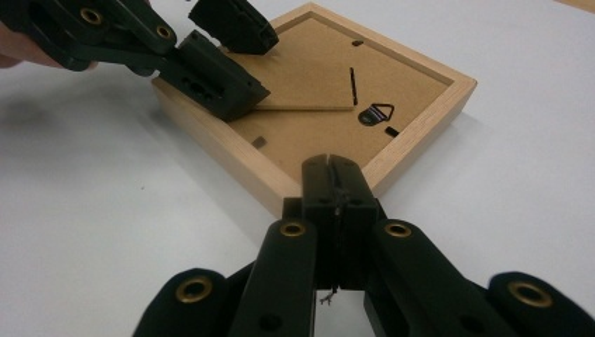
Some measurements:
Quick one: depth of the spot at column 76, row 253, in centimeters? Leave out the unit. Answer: 13.3
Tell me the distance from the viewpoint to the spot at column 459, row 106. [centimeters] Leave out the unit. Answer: 15.6
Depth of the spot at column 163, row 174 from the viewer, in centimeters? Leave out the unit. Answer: 15.8
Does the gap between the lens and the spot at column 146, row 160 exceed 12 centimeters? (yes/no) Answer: Yes
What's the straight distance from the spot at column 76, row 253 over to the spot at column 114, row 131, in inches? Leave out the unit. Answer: 2.9
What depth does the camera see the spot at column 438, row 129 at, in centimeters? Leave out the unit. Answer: 14.8
